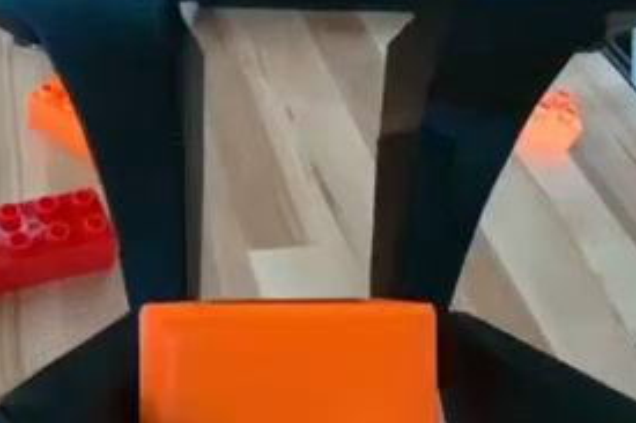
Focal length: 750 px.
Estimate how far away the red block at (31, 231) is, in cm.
32.4
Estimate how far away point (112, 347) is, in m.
0.090
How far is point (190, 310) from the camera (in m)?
0.090
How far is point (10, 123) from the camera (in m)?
0.375
